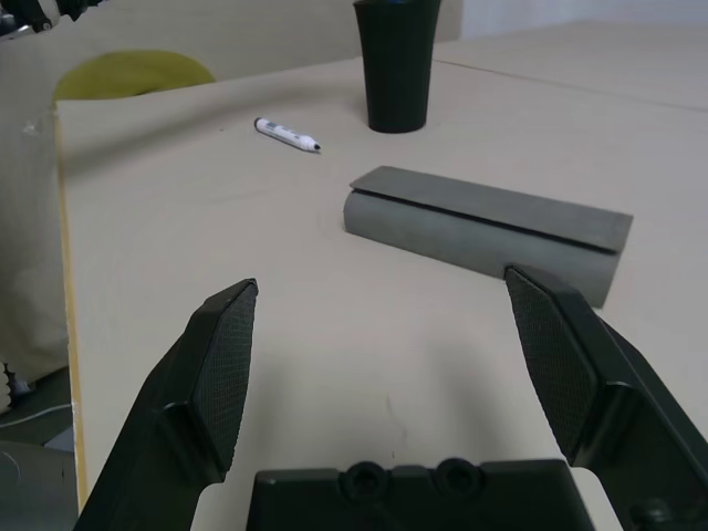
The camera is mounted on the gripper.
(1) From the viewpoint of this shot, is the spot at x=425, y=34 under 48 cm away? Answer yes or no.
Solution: yes
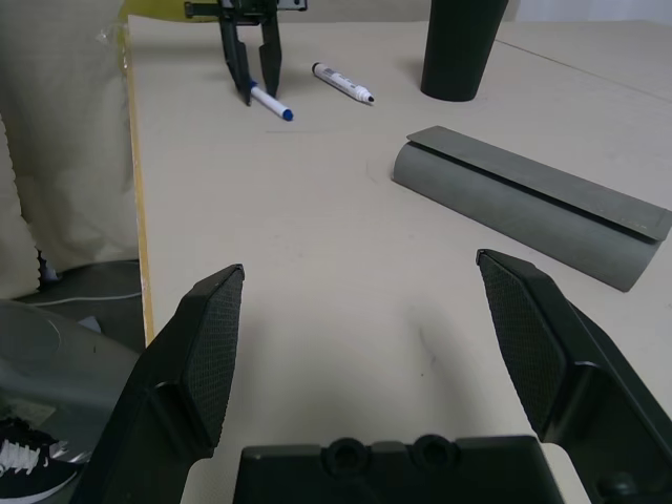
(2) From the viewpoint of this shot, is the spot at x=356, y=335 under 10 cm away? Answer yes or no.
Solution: no
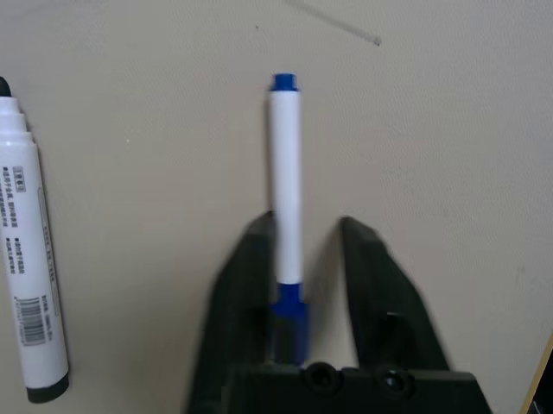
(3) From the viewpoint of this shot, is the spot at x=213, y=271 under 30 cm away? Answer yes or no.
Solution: yes
